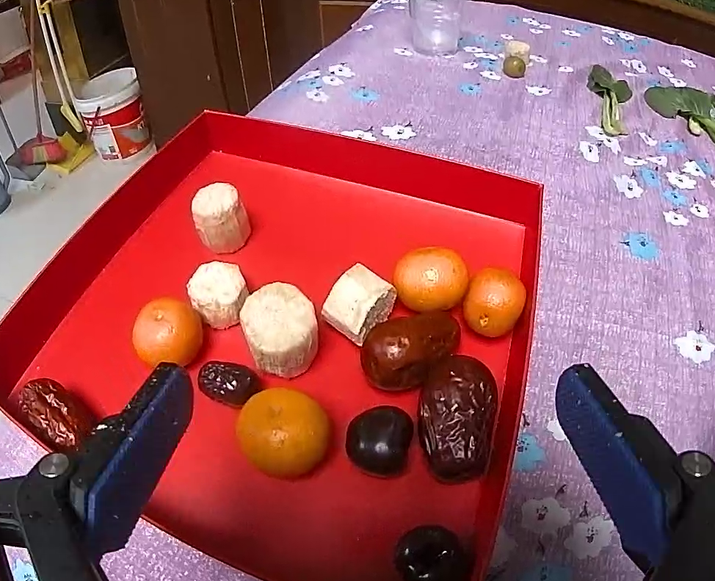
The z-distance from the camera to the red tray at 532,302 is 7.5 inches.
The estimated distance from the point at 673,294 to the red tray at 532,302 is 4.7 inches.
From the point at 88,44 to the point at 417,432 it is 84.5 inches.
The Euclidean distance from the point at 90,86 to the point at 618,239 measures 80.9 inches.
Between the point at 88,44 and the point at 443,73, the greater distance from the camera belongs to the point at 88,44.
